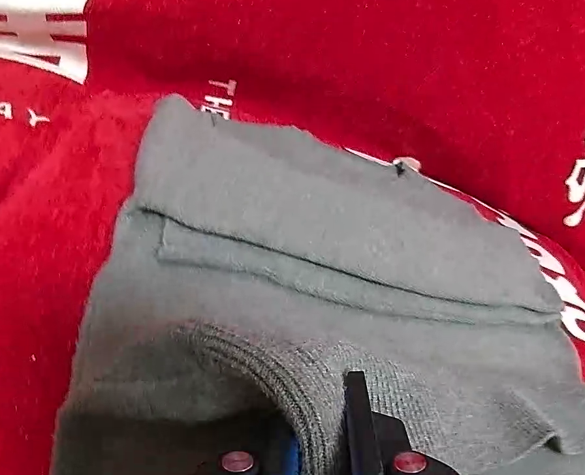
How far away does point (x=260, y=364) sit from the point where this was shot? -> About 4.1 inches
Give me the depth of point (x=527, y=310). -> About 13.0 inches
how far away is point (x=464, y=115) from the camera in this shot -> About 17.3 inches
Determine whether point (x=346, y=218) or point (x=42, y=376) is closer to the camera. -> Point (x=42, y=376)
